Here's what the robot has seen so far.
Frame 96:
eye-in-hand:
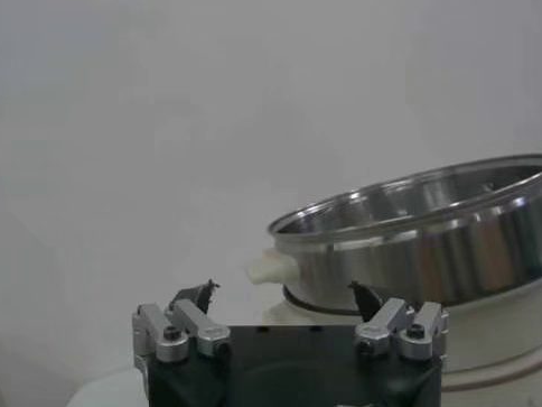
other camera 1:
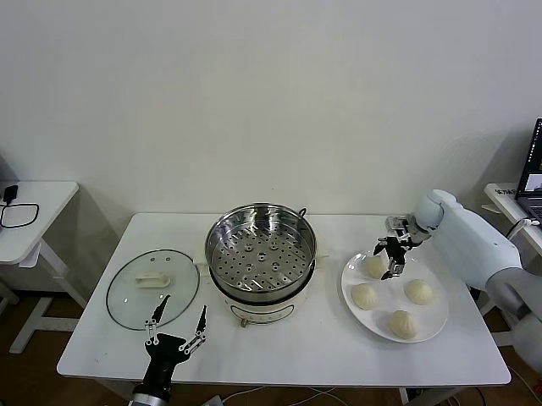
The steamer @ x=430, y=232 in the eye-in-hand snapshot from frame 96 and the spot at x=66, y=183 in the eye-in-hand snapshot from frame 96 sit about 62.8 cm from each other.
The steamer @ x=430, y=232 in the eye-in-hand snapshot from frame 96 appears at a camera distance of 27.0 cm.
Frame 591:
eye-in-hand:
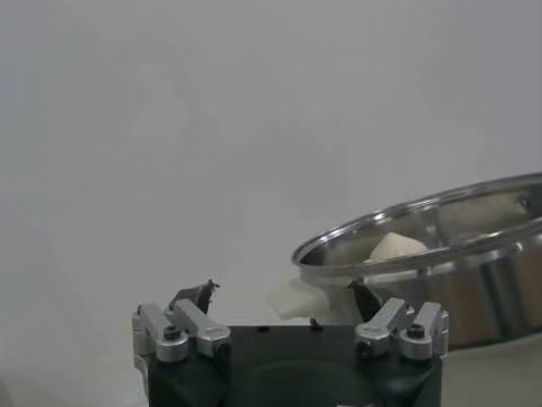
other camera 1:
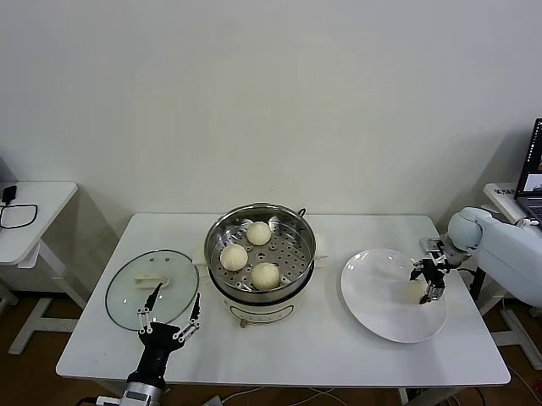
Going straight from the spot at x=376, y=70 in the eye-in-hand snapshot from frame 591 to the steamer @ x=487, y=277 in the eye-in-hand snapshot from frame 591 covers 53.6 cm.
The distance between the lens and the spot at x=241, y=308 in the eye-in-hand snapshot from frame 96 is 72.8 cm.
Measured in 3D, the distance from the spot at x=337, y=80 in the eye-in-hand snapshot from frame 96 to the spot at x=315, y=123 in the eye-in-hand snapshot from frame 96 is 9.1 cm.
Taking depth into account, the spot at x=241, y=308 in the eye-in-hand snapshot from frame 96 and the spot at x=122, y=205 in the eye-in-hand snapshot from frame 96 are 30.2 cm apart.
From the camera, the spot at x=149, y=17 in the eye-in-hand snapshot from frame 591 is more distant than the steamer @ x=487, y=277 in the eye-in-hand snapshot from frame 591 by 39.9 cm.
